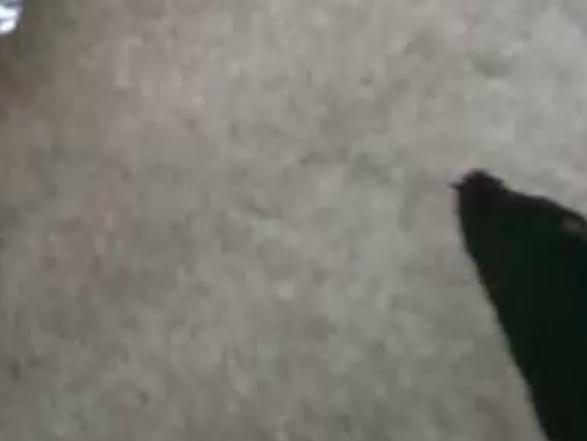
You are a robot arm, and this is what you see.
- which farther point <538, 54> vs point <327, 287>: Point <538, 54>
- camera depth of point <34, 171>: 146mm
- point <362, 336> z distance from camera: 144mm
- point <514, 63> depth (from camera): 167mm
